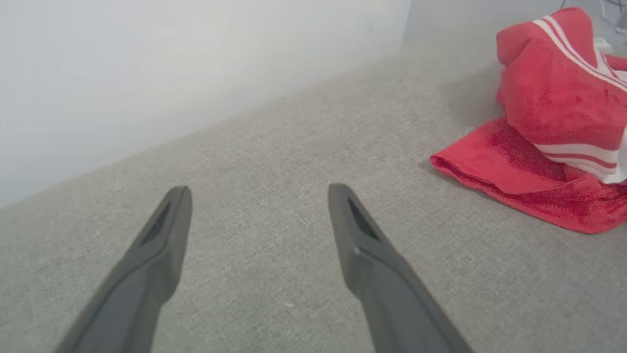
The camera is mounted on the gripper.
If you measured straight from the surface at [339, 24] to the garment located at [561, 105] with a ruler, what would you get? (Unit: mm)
roughly 382 mm

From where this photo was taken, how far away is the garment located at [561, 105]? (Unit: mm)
roughly 266 mm

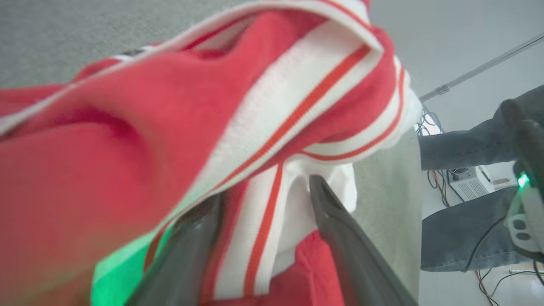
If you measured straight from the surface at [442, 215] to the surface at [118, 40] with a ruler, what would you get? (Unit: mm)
roughly 693 mm

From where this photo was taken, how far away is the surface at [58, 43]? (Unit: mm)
roughly 121 mm

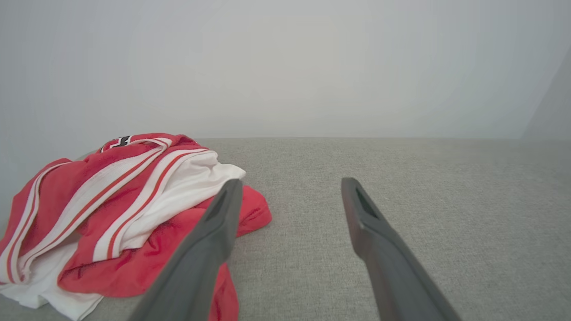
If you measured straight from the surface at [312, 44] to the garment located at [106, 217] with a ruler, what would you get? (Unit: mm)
roughly 447 mm

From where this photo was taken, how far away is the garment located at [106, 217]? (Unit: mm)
roughly 235 mm

